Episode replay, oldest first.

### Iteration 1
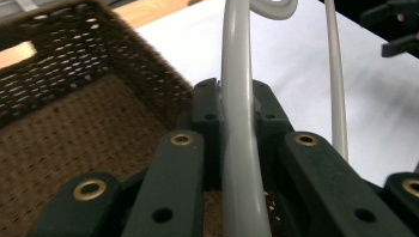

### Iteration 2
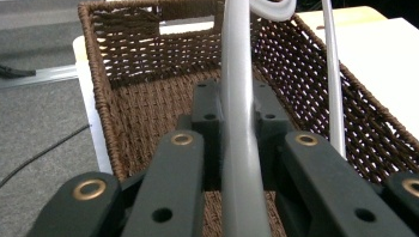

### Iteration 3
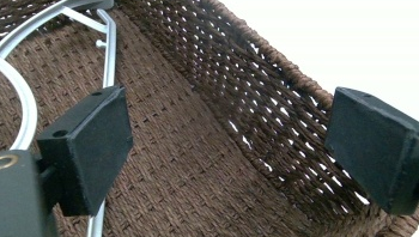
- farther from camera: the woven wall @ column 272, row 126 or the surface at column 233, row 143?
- The surface at column 233, row 143.
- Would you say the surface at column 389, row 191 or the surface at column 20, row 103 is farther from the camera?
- The surface at column 20, row 103.
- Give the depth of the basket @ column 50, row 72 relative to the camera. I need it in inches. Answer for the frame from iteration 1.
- 13.8 inches.
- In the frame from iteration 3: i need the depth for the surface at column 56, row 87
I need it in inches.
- 10.8 inches.
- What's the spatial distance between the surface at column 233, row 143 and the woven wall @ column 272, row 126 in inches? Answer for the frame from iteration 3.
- 2.5 inches.
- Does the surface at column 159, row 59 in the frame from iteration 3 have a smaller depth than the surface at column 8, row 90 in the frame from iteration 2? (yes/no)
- Yes.
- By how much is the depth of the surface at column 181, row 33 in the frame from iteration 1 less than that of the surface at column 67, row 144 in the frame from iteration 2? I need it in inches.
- 23.0 inches.
